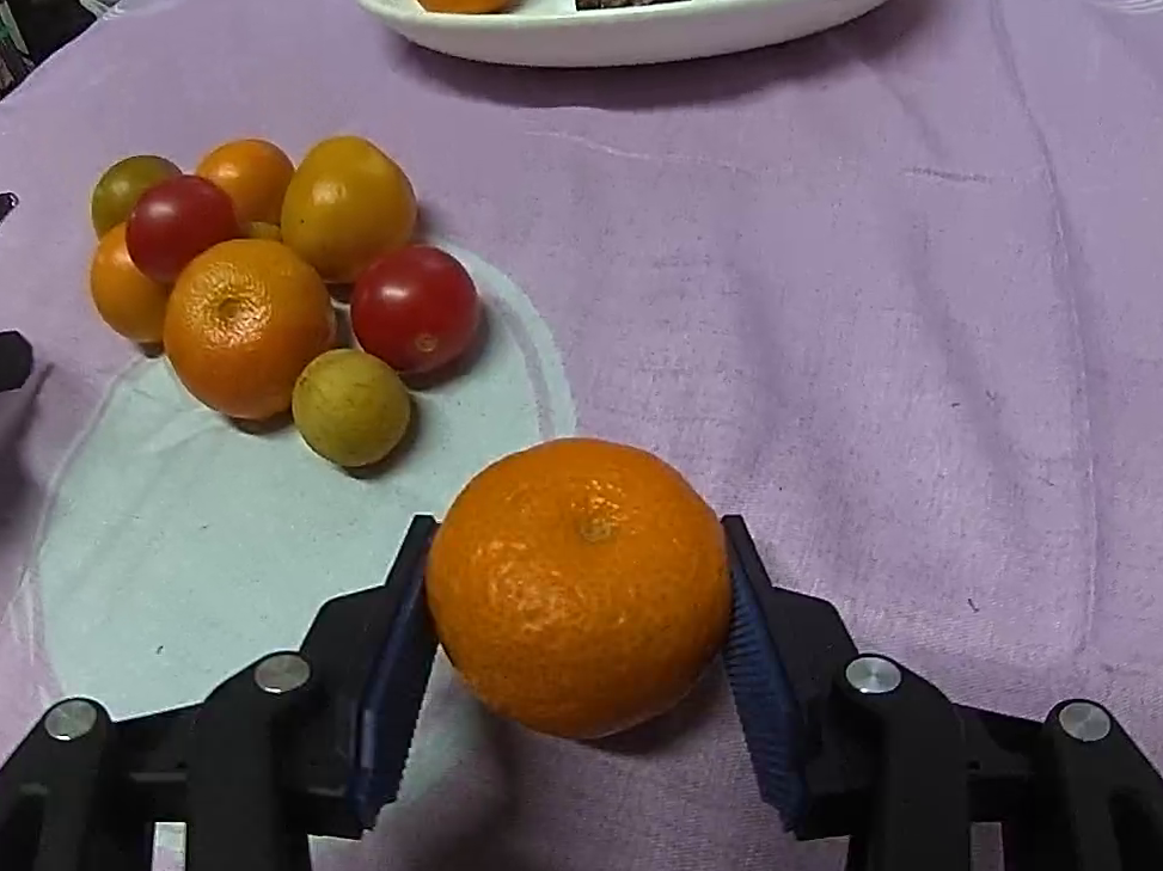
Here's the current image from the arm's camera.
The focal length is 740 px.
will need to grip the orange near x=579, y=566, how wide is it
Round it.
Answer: My estimate is 4 cm.
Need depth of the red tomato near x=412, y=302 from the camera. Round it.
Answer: That's 16 cm.
